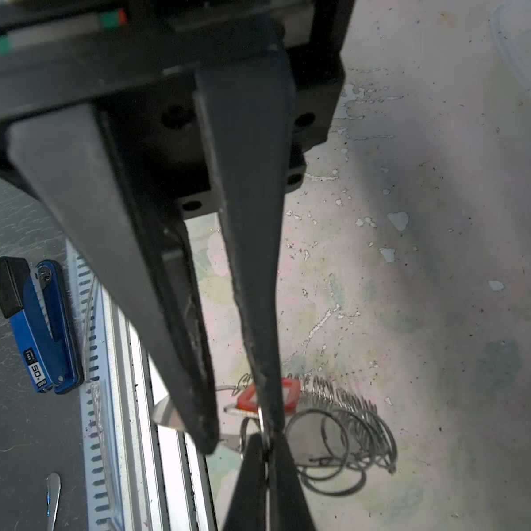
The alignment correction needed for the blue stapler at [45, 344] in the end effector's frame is 24 cm left and 12 cm down.
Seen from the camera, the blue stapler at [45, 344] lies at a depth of 33 cm.
